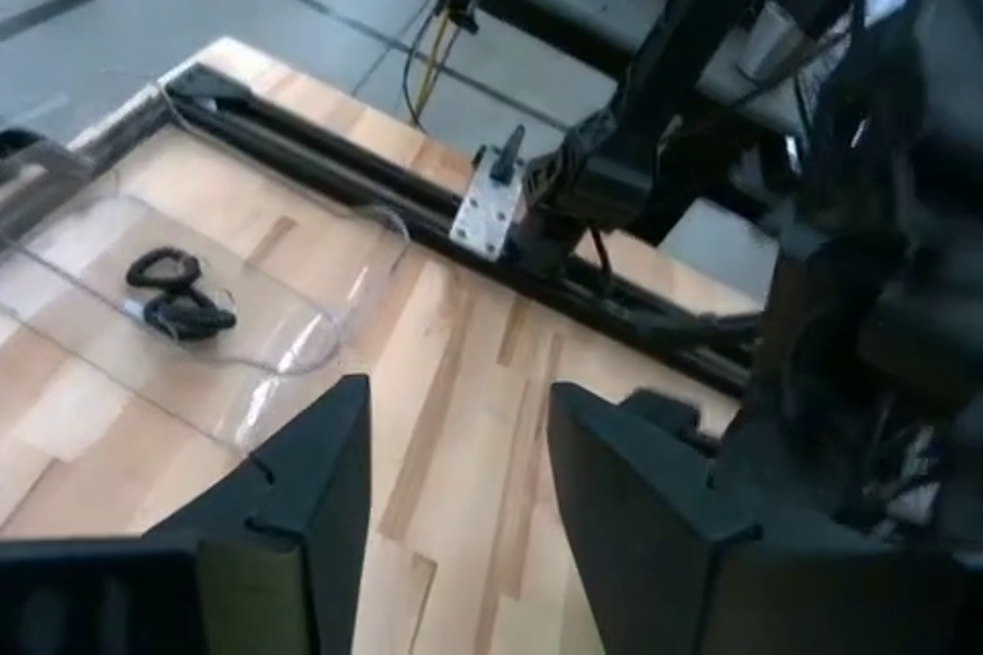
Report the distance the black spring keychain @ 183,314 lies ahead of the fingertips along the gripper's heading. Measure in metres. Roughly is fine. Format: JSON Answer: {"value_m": 0.32}
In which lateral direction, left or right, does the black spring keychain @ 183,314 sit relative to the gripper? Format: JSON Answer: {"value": "left"}
